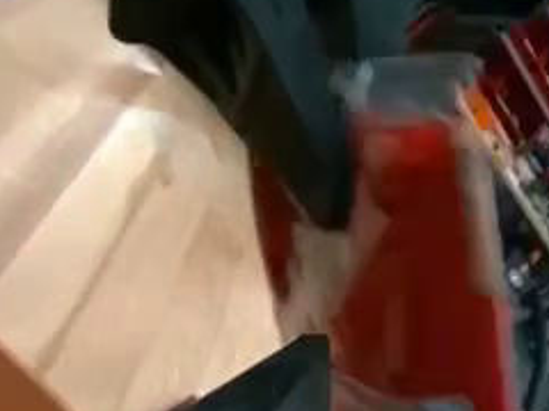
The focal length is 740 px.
depth excess of the point at (x=241, y=156) over the point at (x=341, y=236) (inches) ... 22.0
range to the point at (x=241, y=368) (inches) ... 21.0
depth to the point at (x=492, y=371) (inches) ... 4.5
nearer of the point at (x=284, y=144) and the point at (x=170, y=320) ... point at (x=284, y=144)
direct distance the point at (x=241, y=368)–the point at (x=341, y=236) (inches) ... 16.1
range the point at (x=284, y=144) to the point at (x=170, y=320) (inches) ... 14.3
